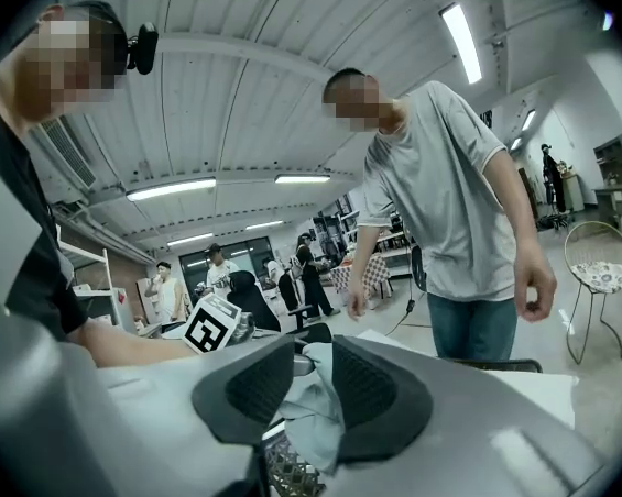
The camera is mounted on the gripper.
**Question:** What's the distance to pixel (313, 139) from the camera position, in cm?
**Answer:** 244.3 cm

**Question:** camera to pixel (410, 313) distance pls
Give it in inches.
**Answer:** 76.4 in

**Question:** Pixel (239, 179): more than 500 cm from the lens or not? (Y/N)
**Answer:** N

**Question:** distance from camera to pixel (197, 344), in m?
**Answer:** 0.181 m

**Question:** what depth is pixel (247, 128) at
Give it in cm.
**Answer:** 181.2 cm

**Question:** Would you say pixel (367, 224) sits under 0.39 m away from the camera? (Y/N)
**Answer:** N

